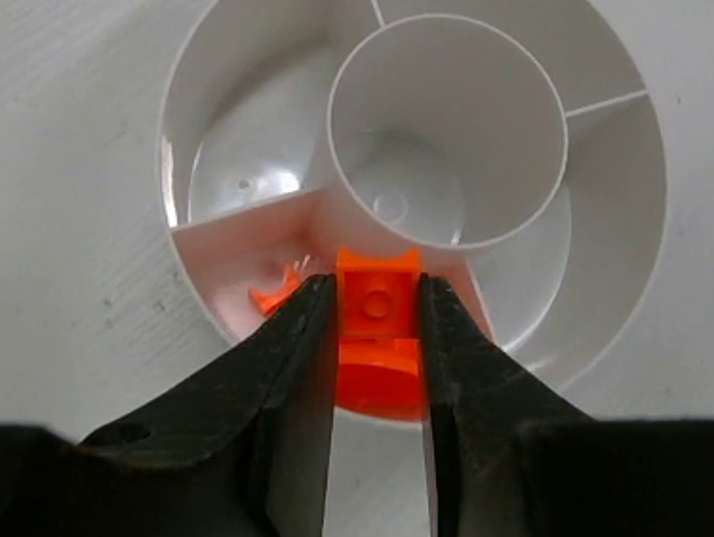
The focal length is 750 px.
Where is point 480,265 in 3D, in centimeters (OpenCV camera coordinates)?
(4.8, -0.1, 28.6)

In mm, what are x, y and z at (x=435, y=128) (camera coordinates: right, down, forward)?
(27, -48, 250)

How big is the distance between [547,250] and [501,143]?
79 mm

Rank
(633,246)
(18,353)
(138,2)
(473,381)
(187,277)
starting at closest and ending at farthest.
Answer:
(473,381), (187,277), (633,246), (18,353), (138,2)

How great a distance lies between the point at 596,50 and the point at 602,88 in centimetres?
1.2

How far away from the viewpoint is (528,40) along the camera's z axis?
9.27 inches

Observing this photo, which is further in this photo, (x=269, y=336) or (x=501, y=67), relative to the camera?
(x=501, y=67)

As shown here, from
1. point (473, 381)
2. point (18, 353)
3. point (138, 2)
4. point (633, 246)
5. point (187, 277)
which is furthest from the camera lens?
point (138, 2)

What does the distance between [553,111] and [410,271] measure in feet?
0.229

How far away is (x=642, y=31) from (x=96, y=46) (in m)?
0.238

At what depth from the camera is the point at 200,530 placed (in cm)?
5.5

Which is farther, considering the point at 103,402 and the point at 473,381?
the point at 103,402

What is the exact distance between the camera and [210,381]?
0.093 meters

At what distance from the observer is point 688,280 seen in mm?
312

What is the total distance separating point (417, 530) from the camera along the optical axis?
28.4cm

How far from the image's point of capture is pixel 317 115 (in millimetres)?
301

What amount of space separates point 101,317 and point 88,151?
0.063m

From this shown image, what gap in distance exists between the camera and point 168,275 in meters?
0.285

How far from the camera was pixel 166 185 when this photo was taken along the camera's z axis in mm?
200

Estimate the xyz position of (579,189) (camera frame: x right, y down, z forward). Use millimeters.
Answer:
(82, -29, 268)

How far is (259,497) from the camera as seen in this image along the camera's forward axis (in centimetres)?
7.0

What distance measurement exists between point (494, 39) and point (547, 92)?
2.0 centimetres

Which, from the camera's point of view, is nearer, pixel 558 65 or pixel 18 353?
pixel 558 65
